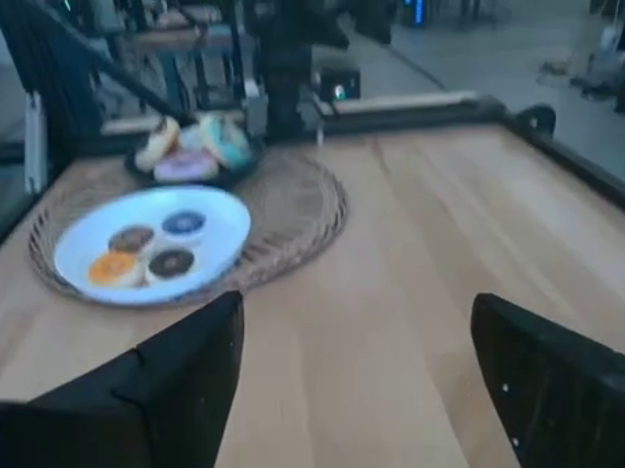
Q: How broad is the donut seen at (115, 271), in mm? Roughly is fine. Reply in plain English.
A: Approximately 49 mm.
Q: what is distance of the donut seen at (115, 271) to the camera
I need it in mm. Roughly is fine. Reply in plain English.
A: Close to 409 mm.
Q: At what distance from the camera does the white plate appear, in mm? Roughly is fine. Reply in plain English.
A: 530 mm or so.
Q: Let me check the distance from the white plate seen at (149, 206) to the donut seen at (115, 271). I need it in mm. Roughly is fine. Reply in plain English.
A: Around 141 mm.
